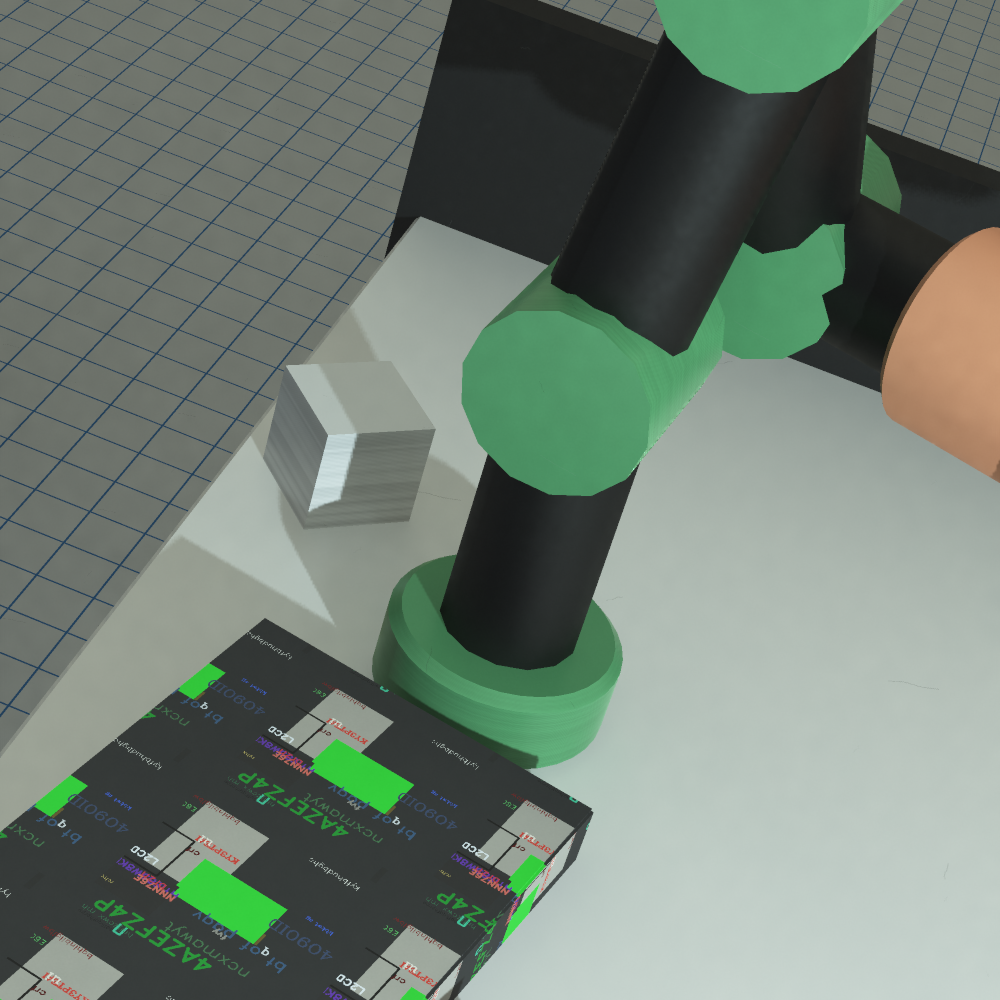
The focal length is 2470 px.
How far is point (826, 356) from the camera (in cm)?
116.1
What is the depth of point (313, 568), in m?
0.946
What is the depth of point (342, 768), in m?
0.824
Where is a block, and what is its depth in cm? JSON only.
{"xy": [348, 444], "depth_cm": 94.6}
